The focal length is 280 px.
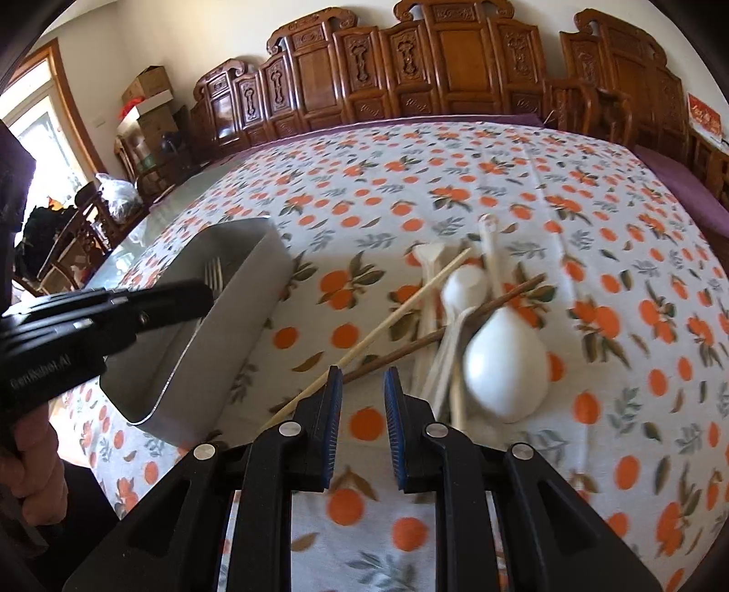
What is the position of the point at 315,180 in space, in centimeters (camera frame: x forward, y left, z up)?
(40.9, 7.6, 20.2)

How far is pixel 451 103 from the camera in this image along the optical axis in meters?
0.914

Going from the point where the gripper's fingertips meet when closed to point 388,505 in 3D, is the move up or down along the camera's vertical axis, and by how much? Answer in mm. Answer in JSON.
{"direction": "down", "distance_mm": 68}

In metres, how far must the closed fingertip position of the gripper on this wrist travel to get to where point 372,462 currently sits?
0.051

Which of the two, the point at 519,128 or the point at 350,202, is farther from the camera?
the point at 519,128

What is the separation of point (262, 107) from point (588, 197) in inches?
64.07

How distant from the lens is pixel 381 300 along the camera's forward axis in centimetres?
21.4

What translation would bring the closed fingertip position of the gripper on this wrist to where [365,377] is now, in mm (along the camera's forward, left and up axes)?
(46, 0, -8)

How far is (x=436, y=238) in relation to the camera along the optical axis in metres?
0.247

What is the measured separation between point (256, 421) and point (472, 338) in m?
0.153

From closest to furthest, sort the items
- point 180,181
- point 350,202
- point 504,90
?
point 350,202 → point 504,90 → point 180,181

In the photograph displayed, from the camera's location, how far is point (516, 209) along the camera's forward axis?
0.251 meters

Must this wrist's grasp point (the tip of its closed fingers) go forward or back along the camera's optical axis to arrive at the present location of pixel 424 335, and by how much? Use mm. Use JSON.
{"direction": "forward", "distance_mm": 49}

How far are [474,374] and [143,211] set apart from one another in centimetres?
205.3

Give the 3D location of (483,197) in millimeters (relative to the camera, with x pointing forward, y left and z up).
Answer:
(277, -134, 123)

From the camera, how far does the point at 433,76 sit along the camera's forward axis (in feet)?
2.826

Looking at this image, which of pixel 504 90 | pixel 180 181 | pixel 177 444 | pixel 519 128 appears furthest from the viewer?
pixel 180 181

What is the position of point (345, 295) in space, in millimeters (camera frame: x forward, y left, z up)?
(227, 14, 10)

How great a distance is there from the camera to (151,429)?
12.9cm

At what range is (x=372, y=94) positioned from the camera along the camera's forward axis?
3.306ft

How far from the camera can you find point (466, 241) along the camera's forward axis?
23.5 cm

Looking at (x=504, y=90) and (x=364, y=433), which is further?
(x=504, y=90)

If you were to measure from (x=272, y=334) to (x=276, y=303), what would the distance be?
35 mm

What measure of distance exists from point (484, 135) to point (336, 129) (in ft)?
2.933

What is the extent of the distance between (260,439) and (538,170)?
42.2cm

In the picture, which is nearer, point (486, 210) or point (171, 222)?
point (486, 210)

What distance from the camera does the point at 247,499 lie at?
0.049m
